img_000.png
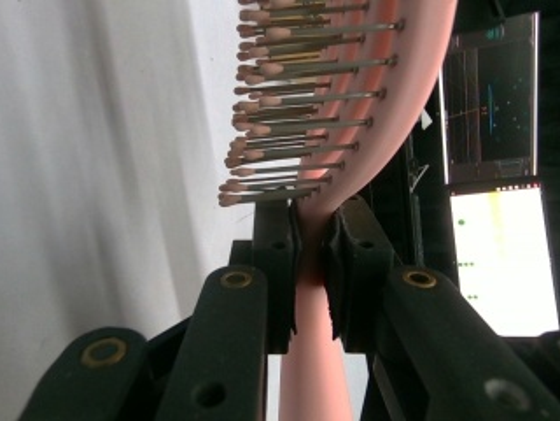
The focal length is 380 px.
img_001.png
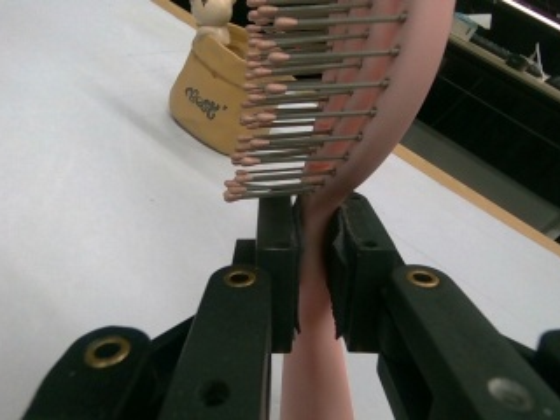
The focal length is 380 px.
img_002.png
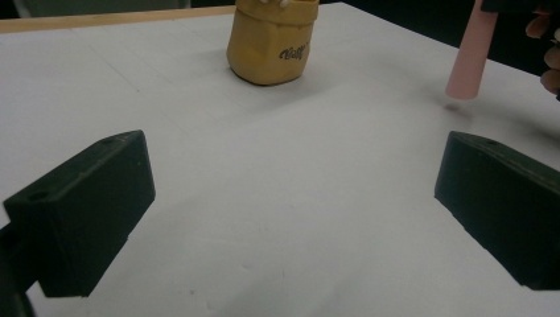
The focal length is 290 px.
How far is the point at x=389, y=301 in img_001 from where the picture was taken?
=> Its depth is about 7.3cm.
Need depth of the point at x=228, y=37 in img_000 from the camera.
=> I'd estimate 19.1cm.
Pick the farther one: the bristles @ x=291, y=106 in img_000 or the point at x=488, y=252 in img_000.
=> Looks like the point at x=488, y=252 in img_000.
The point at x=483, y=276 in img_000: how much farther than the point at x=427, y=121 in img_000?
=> It's 29.0cm deeper.
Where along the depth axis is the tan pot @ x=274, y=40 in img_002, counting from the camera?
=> Its depth is about 25.4cm.
